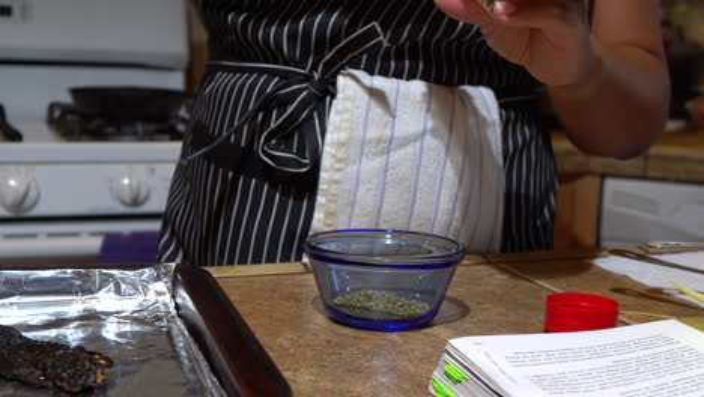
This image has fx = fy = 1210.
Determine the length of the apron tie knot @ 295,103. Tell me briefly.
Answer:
22.9 centimetres or so.
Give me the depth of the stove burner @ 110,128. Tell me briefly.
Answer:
176.0 centimetres, roughly.
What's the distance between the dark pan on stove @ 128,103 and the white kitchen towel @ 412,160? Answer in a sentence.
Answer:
My estimate is 76.8 centimetres.
